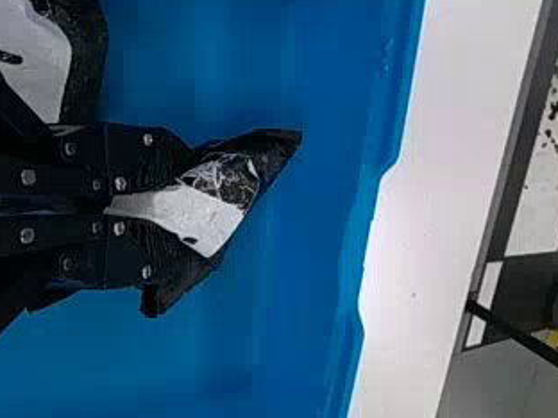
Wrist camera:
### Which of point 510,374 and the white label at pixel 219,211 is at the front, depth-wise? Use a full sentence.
Between point 510,374 and the white label at pixel 219,211, the one that comes first in depth is the white label at pixel 219,211.

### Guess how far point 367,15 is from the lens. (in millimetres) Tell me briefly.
The depth of point 367,15 is 166mm.

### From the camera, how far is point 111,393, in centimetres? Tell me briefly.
Point 111,393 lies at roughly 23.9cm from the camera.

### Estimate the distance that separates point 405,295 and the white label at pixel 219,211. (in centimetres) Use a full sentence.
The direct distance between point 405,295 and the white label at pixel 219,211 works out to 19.6cm.

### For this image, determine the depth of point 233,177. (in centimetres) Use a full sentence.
From where the picture was taken, point 233,177 is about 17.9cm away.

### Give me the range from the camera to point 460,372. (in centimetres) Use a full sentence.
From where the picture was taken, point 460,372 is about 169.9cm away.

